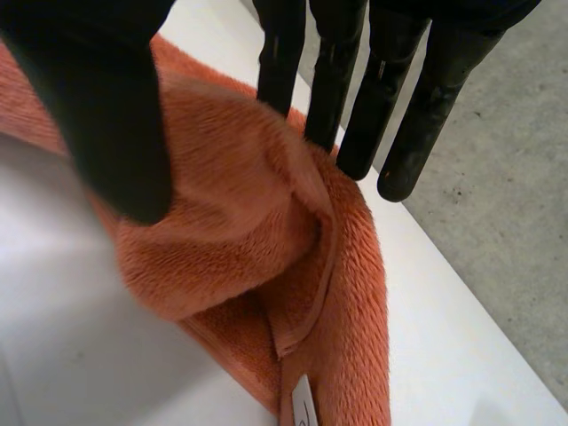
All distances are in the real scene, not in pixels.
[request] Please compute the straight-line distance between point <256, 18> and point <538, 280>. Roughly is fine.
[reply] The distance is about 0.68 m.
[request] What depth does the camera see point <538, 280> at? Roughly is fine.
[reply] Approximately 0.48 m.
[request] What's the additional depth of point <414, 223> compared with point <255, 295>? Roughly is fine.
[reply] Approximately 0.34 m.
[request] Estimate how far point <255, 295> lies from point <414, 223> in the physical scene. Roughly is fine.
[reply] About 0.41 m, straight-line.
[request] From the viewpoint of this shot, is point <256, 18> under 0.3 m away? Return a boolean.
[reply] False
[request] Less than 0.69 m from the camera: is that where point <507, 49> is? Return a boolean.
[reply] True
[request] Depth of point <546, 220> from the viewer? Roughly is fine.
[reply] Depth: 0.47 m.
